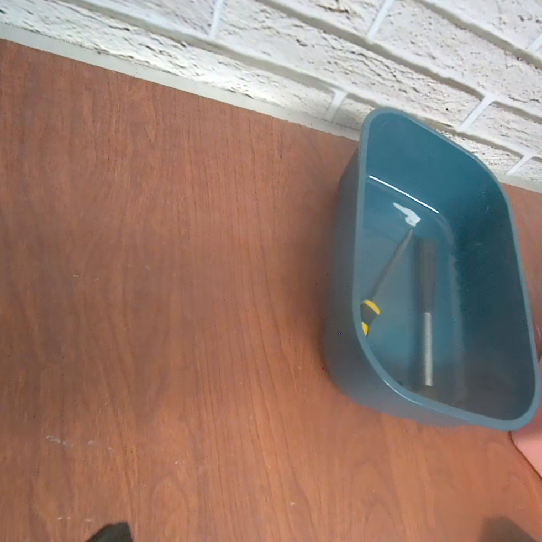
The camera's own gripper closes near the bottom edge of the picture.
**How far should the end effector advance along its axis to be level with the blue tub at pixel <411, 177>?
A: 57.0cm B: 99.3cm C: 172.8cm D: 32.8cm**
D

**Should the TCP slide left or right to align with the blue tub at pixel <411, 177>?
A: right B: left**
A

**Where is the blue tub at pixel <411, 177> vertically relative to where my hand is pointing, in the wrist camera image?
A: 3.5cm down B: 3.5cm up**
B

